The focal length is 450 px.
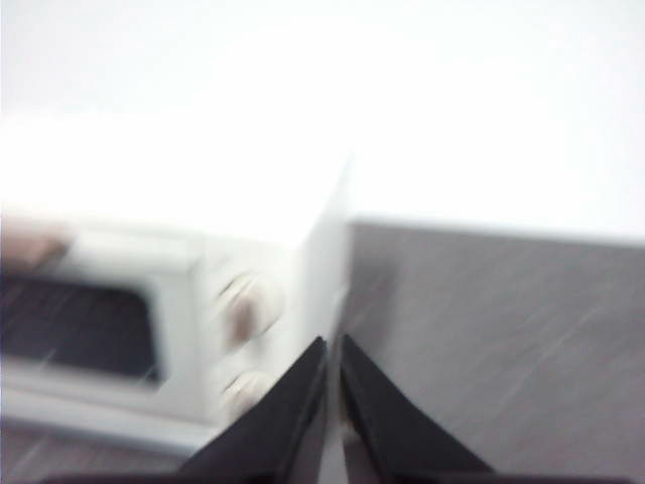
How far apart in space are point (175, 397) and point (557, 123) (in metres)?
0.599

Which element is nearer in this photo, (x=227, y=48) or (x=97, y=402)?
(x=97, y=402)

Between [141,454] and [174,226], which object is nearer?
[174,226]

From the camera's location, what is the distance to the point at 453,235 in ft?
2.343

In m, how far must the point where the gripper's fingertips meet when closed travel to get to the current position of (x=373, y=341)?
0.372

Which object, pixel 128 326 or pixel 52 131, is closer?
pixel 128 326

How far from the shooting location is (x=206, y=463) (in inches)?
2.68

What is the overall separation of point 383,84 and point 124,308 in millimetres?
488

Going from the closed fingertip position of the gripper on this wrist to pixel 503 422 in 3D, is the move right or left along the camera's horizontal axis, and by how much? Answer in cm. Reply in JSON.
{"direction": "right", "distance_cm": 14.8}

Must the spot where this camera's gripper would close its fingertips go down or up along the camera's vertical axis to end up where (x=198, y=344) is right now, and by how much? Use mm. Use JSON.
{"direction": "down", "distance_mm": 40}

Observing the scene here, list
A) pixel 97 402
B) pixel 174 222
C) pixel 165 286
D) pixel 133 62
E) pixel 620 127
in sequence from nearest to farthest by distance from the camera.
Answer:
pixel 174 222 → pixel 165 286 → pixel 97 402 → pixel 620 127 → pixel 133 62

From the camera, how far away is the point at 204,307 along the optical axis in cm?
28.9

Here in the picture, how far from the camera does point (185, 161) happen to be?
0.350 metres

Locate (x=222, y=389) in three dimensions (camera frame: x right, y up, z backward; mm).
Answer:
(-76, -105, -320)

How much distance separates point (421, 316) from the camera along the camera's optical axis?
1.723ft

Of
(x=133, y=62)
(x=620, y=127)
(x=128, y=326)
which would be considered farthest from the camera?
(x=133, y=62)

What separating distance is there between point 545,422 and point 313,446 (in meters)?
0.376

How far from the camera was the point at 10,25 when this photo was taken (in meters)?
0.694

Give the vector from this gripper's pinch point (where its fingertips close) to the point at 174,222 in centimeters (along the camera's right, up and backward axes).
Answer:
(-9.1, 4.0, -14.0)

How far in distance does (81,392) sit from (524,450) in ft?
1.164

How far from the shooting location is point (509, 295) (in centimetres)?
56.9

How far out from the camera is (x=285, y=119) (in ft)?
2.289

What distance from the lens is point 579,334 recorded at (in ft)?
1.655

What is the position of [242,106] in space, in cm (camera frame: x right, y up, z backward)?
(-13.5, 20.6, -69.8)

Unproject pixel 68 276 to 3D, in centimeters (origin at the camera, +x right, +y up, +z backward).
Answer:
(-17.2, -2.4, -30.0)

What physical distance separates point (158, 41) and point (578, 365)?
686 mm

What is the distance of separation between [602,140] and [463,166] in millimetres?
190
